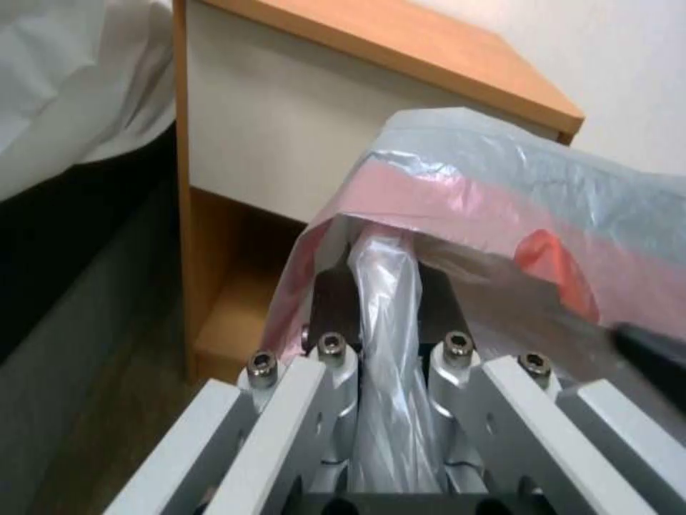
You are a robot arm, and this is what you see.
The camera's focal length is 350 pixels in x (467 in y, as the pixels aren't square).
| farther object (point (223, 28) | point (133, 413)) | point (133, 413) |
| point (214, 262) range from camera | 53.4 centimetres |
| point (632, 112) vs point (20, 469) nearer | point (20, 469) |
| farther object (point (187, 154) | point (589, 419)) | point (187, 154) |
